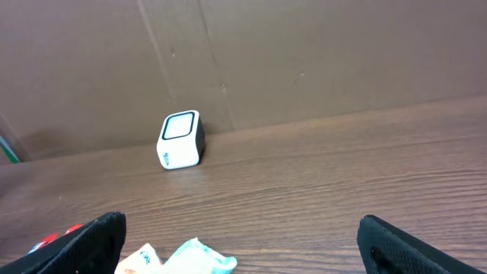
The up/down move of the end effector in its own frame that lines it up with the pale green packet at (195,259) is 0.174m down.
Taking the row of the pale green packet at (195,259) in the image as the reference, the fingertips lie above it.
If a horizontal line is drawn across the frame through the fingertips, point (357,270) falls below it.
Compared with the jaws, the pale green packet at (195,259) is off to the left.
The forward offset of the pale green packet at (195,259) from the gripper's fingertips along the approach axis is 0.125m.
